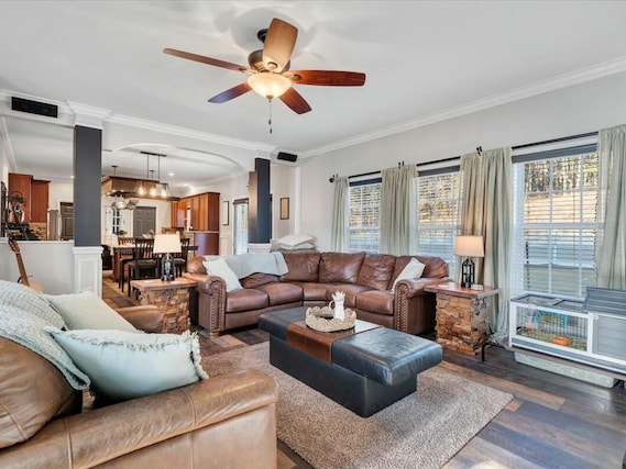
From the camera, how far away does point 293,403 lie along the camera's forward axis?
239 centimetres

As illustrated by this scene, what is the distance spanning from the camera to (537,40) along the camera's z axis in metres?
2.66

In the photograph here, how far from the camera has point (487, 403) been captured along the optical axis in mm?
2365

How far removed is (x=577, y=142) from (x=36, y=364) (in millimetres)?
4286

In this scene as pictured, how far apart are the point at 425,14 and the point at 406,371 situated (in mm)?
2466

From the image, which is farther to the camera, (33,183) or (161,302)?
(33,183)

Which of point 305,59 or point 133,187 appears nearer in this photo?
point 305,59

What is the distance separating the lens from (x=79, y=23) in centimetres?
263

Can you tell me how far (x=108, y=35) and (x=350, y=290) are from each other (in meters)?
3.54

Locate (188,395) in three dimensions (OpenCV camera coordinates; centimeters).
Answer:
(-43, 57, 120)

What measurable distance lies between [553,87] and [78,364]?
4415mm

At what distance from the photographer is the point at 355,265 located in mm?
5018

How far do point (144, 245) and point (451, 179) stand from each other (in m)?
5.52

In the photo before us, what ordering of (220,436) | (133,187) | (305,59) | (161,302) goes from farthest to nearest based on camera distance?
(133,187)
(161,302)
(305,59)
(220,436)

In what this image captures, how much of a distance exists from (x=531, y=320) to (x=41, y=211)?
36.2 ft

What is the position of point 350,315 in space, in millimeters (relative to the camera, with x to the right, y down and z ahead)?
(310, 664, 2742)

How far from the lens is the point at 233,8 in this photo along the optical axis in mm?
2373

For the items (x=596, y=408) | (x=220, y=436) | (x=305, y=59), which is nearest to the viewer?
(x=220, y=436)

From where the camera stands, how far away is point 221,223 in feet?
31.8

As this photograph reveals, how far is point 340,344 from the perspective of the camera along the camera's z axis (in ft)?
7.70

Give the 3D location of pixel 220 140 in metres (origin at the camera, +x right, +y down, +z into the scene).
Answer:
(-1.51, -1.55, 5.59)

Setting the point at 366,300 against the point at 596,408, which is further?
the point at 366,300

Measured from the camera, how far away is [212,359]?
128 inches
